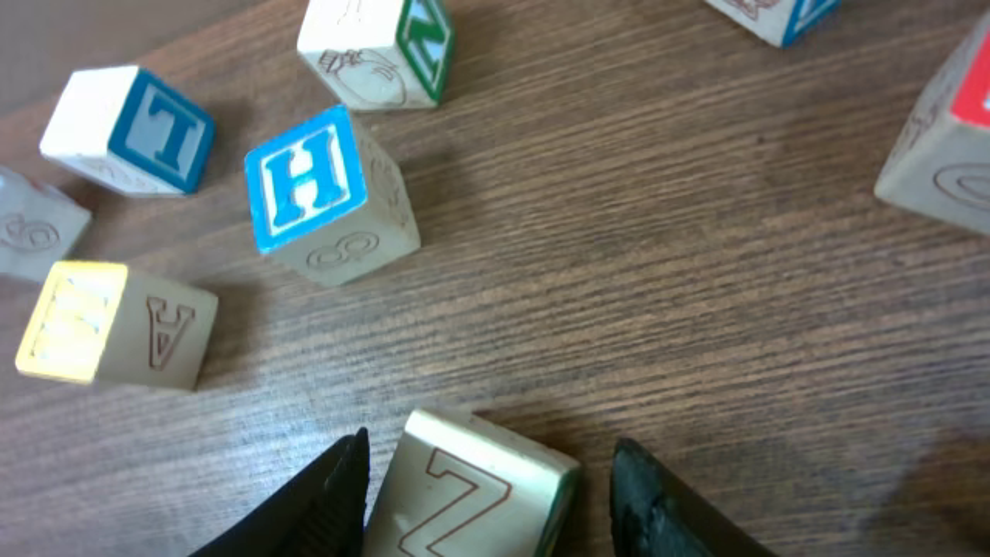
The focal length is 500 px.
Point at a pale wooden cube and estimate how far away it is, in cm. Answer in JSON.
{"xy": [376, 44], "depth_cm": 13.1}
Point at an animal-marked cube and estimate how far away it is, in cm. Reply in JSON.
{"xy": [129, 133], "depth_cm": 15.2}
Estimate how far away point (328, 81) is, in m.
0.148
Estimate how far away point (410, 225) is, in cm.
13.7
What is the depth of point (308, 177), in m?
0.120
